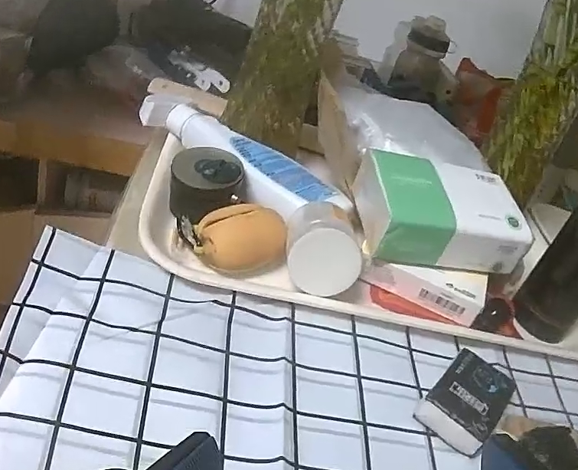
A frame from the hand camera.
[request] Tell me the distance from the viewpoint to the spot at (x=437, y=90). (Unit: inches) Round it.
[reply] 34
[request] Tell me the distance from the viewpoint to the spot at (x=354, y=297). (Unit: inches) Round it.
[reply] 17
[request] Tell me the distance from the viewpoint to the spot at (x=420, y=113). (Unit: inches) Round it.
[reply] 23
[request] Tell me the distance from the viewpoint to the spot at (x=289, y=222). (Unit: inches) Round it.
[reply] 17
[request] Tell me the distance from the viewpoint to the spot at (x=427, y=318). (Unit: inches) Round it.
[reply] 17
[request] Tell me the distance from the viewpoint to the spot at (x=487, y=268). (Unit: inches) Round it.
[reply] 18
